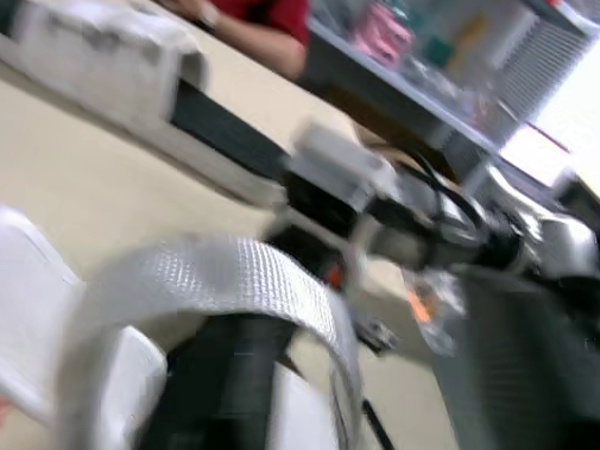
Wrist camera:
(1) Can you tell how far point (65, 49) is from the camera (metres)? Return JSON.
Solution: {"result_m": 0.345}
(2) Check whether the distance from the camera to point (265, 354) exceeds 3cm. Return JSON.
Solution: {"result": true}
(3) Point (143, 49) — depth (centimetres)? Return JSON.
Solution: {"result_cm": 35.0}
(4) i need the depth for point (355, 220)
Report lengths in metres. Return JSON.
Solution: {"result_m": 0.220}
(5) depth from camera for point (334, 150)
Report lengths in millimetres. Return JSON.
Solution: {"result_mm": 208}
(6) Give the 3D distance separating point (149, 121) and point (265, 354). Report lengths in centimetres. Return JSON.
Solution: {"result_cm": 33.1}
